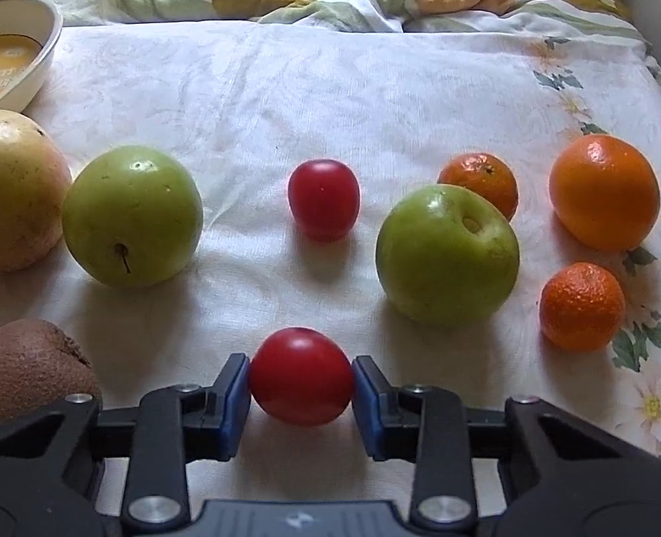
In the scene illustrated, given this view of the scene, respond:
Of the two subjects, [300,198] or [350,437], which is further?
[300,198]

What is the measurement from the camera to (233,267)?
0.192m

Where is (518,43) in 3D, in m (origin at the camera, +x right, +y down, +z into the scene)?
(0.139, -0.161, 0.314)

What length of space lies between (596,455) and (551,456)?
0.47 inches

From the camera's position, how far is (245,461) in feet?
0.496

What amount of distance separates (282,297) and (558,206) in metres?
0.132

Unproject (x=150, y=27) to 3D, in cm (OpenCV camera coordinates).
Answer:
(-12.5, -16.9, 30.1)

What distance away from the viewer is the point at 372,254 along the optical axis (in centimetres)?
20.1

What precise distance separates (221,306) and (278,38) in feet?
0.636

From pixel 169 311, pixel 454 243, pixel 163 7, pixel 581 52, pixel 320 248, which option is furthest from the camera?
pixel 163 7

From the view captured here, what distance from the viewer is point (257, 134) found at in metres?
0.235

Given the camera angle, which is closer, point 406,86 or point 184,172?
point 184,172

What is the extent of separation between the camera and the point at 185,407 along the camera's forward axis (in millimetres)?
97

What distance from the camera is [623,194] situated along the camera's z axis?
0.186 meters

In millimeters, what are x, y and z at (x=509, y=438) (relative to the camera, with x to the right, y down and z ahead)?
(35, 33, 87)

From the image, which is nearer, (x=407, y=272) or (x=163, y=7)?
(x=407, y=272)

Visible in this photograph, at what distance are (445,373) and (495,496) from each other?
5.1 cm

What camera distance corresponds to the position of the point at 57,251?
18.9cm

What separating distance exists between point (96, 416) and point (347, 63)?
25.2 centimetres

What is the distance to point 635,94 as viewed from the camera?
0.279m

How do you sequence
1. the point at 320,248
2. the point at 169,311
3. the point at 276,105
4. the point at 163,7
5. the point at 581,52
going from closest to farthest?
the point at 169,311 < the point at 320,248 < the point at 276,105 < the point at 581,52 < the point at 163,7

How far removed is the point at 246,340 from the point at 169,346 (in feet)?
0.093

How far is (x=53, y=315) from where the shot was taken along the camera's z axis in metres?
0.173
